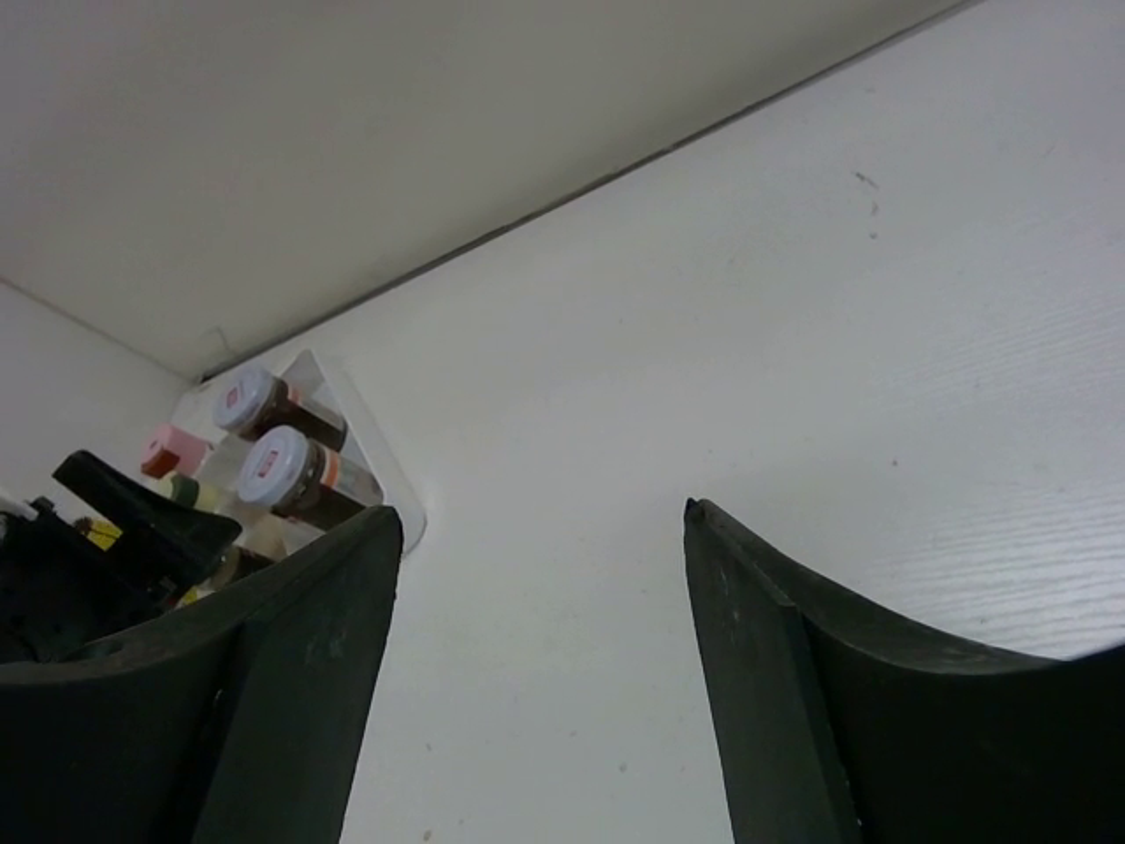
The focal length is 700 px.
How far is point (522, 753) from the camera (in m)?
0.378
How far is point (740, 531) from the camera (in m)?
0.121
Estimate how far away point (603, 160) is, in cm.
60.7
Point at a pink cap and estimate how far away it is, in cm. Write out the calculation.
Position in the image: (173, 449)
Endpoints: (148, 444), (197, 467)
Apparent size = √((197 - 148)² + (467 - 444)²) = 54 px
Physical size ≈ 4.5 cm
Distance from the camera = focal length × physical size / apparent size = 700 × 4.5 / 54 = 58.3 cm
